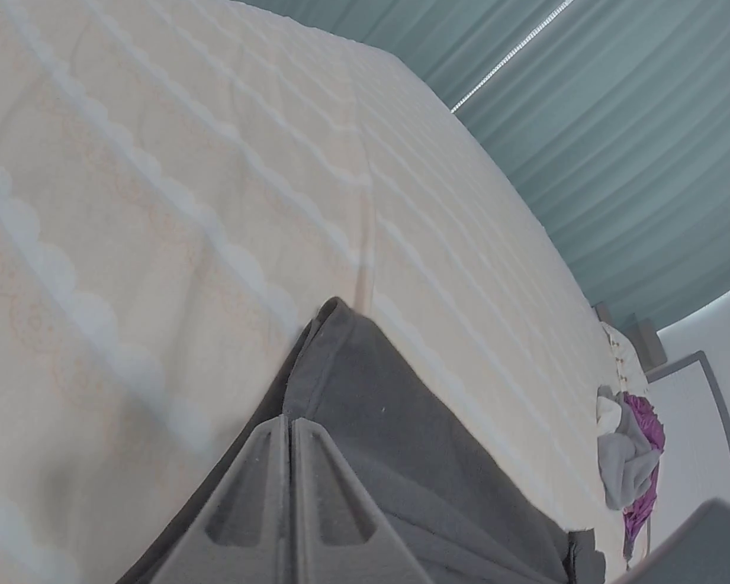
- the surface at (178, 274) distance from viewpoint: 0.123 meters
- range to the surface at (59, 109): 0.101 meters
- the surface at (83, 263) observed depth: 0.092 meters
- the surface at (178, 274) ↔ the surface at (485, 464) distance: 0.244 meters
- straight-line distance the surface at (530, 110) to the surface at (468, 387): 1.490 meters
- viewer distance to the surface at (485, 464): 0.216 meters
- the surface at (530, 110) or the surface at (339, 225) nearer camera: the surface at (339, 225)
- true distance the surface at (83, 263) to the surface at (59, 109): 0.111 meters
